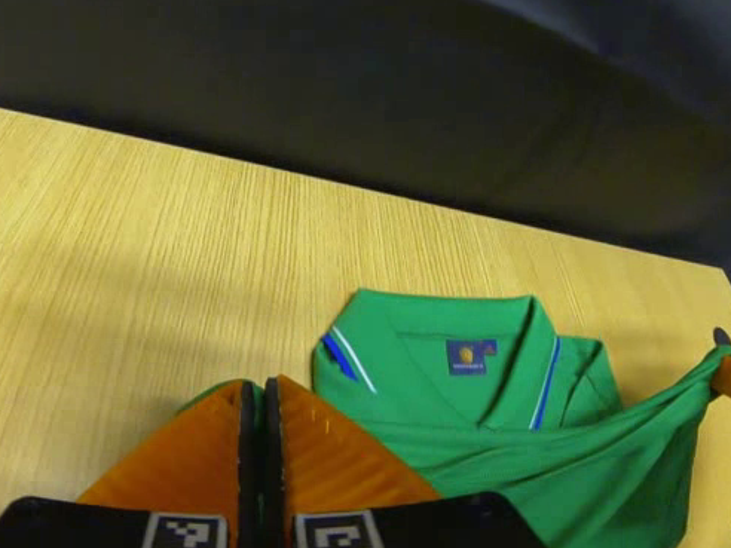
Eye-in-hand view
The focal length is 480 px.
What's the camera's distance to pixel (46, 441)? 15.9 cm
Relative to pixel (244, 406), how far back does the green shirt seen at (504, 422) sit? 12.7 cm
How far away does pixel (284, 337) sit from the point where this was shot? 24.3 cm
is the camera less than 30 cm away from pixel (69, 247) yep
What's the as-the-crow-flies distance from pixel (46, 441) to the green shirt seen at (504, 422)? 23.4 cm
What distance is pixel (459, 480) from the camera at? 22.7 cm
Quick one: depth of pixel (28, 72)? 22.9 cm
